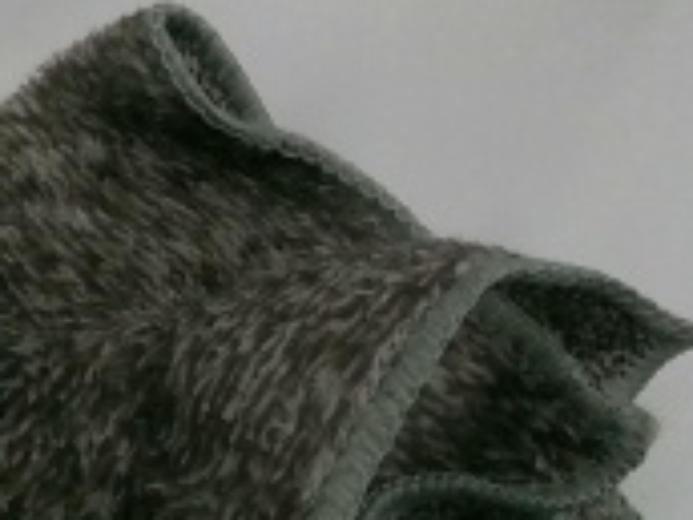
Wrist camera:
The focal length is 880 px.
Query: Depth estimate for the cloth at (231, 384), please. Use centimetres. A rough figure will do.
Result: about 12 cm
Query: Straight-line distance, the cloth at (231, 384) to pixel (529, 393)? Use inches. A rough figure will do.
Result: about 2 in
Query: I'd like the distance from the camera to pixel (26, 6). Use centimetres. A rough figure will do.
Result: about 19 cm
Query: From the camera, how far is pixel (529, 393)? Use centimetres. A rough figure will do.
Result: about 14 cm
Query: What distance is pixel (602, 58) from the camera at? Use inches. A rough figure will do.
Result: about 8 in
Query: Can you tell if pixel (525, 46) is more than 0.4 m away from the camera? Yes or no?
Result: no
